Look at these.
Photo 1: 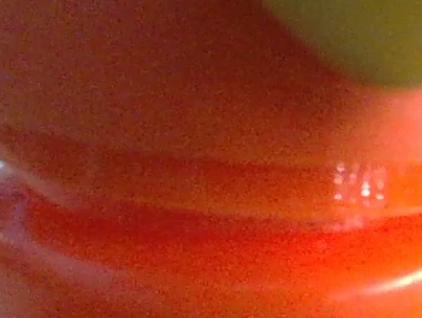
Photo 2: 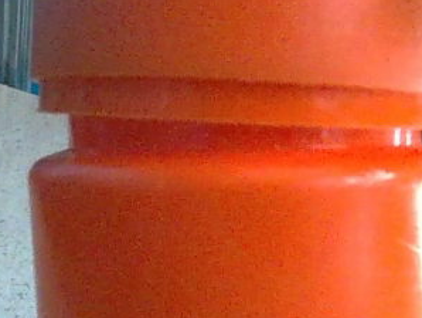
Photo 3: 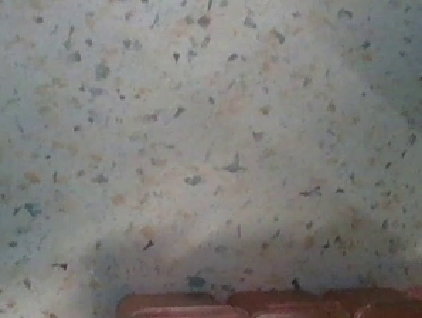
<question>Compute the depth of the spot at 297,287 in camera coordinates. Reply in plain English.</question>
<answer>Roughly 6.1 in.</answer>
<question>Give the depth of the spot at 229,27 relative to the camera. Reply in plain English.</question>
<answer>That's 5.7 in.</answer>
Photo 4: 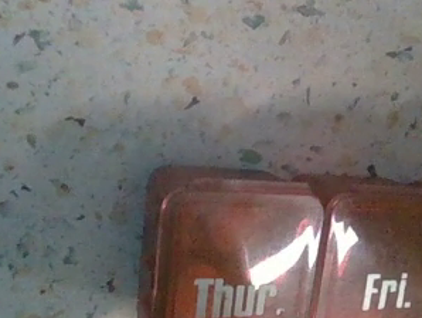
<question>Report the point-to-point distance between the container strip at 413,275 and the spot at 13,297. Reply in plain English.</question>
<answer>Looks like 2.9 in.</answer>
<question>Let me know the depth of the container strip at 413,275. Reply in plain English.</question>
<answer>The depth is 3.9 in.</answer>
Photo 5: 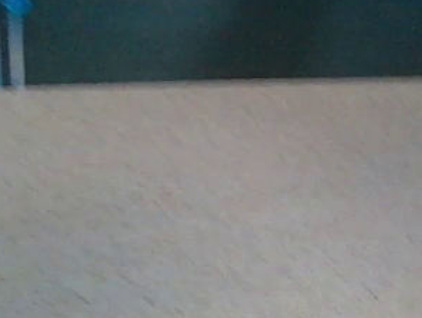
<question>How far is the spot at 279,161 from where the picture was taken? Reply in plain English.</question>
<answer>Maybe 20.1 in.</answer>
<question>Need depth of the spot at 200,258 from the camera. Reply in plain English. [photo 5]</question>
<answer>Estimated at 16.3 in.</answer>
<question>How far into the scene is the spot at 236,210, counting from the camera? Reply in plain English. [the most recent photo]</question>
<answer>Depth: 17.9 in.</answer>
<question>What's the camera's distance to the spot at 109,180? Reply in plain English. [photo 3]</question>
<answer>It's about 5.4 in away.</answer>
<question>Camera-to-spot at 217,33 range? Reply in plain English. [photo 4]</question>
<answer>It's 4.2 in away.</answer>
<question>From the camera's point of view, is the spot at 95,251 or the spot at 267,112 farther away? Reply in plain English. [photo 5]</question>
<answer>It's the spot at 267,112.</answer>
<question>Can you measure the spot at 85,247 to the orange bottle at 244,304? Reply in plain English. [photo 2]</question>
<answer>roughly 0.6 in</answer>
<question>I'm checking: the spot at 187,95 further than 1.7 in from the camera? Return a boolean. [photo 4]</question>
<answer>true</answer>
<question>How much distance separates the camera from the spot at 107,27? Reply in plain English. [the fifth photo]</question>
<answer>19.4 in.</answer>
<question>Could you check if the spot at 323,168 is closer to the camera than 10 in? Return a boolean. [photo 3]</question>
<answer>true</answer>
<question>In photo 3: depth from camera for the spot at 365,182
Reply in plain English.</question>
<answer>About 6.3 in from the camera.</answer>
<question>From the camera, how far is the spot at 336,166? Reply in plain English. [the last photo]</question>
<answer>Looks like 20.5 in.</answer>
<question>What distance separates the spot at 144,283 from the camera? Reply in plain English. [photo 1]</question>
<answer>Around 1.8 in.</answer>
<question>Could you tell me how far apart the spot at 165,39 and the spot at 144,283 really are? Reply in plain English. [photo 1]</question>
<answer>About 0.8 in.</answer>
